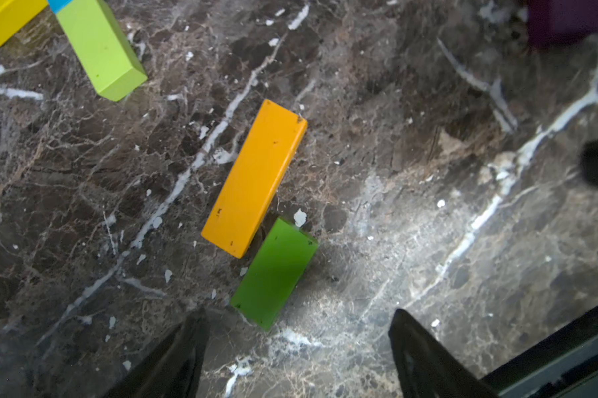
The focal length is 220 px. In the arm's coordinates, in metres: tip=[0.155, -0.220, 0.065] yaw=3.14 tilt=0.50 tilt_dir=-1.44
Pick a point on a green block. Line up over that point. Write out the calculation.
Green block: pixel (287, 249)
Where the gripper would land: (299, 283)
Gap right in the picture ≈ -0.007 m
Gap up in the picture ≈ 0.020 m
Picture right, in the arm's axes = (cos(yaw), sin(yaw)) = (cos(3.14), sin(3.14)) = (-1.000, 0.002)
Picture up, in the arm's axes = (-sin(yaw), cos(yaw)) = (-0.002, -1.000)
Move = gap right * picture right + gap up * picture up = -0.007 * (-1.000, 0.002) + 0.020 * (-0.002, -1.000) = (0.007, -0.020) m
New position = tip + move = (0.155, -0.220) + (0.007, -0.020) = (0.162, -0.240) m
Length of the move = sqrt(0.007^2 + (-0.020)^2) = 0.021 m
Lined up before the move (within 0.02 m)? 0.021 >= 0.02, so no
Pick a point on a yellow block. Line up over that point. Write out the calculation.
Yellow block: pixel (278, 127)
Where the gripper would land: (299, 283)
Gap right in the picture ≈ -0.012 m
Gap up in the picture ≈ 0.089 m
Picture right, in the arm's axes = (cos(yaw), sin(yaw)) = (cos(3.14), sin(3.14)) = (-1.000, 0.002)
Picture up, in the arm's axes = (-sin(yaw), cos(yaw)) = (-0.002, -1.000)
Move = gap right * picture right + gap up * picture up = -0.012 * (-1.000, 0.002) + 0.089 * (-0.002, -1.000) = (0.012, -0.089) m
New position = tip + move = (0.155, -0.220) + (0.012, -0.089) = (0.167, -0.309) m
Length of the move = sqrt(0.012^2 + (-0.089)^2) = 0.090 m
Lined up before the move (within 0.02 m)? 0.090 >= 0.02, so no
